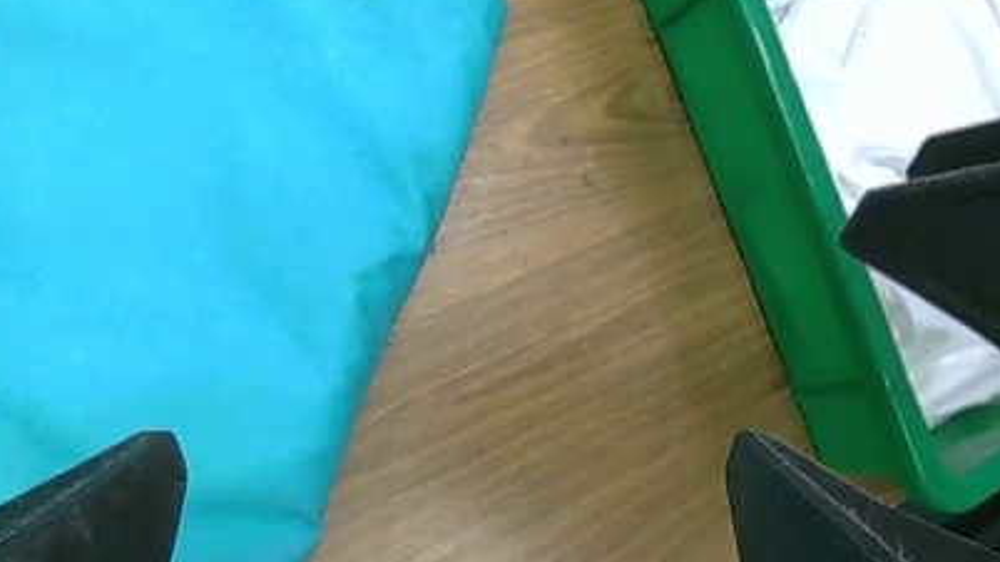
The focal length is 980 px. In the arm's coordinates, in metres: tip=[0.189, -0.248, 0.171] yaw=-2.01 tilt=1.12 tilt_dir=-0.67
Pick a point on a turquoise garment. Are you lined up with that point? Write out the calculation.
Turquoise garment: at (108, 162)
Where the gripper would land if it went straight down: (271, 491)
Gap right in the image ≈ -0.046 m
Gap up in the image ≈ 0.087 m
Image right, in the arm's axes = (cos(yaw), sin(yaw)) = (cos(-2.01), sin(-2.01)) = (-0.425, -0.905)
Image up, in the arm's axes = (-sin(yaw), cos(yaw)) = (0.905, -0.425)
Move = gap right × image right + gap up × image up = -0.046 × (-0.425, -0.905) + 0.087 × (0.905, -0.425) = (0.098, 0.005) m
Goal = tip + move = (0.189, -0.248) + (0.098, 0.005) = (0.287, -0.243) m
Distance to move = √(0.098² + 0.005²) = 0.098 m
Lined up (within 0.02 m)? 0.098 ≥ 0.02, so no
